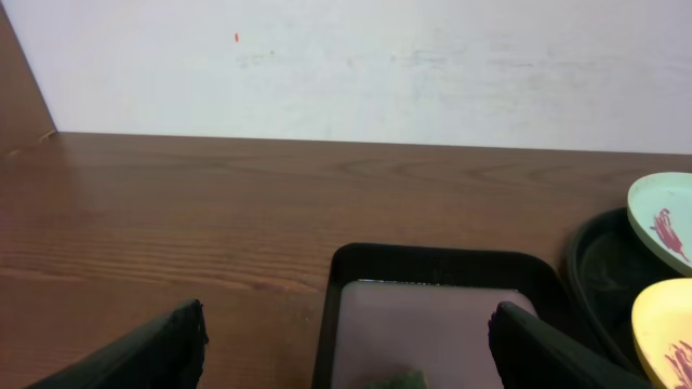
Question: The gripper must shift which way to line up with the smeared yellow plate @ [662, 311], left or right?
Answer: Pretty sure it's right.

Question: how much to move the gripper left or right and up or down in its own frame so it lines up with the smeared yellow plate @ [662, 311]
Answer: It's 257mm to the right and 138mm down.

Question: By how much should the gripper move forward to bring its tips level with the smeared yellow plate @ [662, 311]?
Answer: 143mm.

